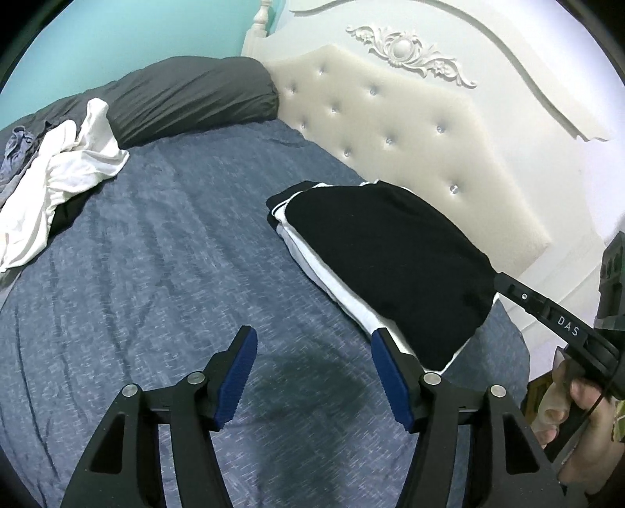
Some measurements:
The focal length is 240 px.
Not the pixel distance, the real one: how far is the surface at (418, 249) from the surface at (197, 142) in millimeters? Just the number.
635

Not the pixel distance, the real one: how far is the surface at (182, 147) from the surface at (302, 397) in millimeters? Just the number.
656

Not the pixel distance, the real one: how far is the surface at (323, 110) from the surface at (471, 267) in millimeters? Just the number.
589

I'd like the distance from the camera to the surface at (339, 262). Give it in millimeters. Just the number.
306

Which sits in front relative to the camera, the surface at (197, 142) or the surface at (418, 249)?
surface at (418, 249)

Tell me if the surface at (182, 147) is beyond 1100 millimeters from the camera.
no

What's the z-distance of the surface at (471, 267) from the camera in millimeters? Just the number.
287

How do the surface at (323, 110) and the surface at (302, 397) compare, which is closer to the camera?
surface at (302, 397)

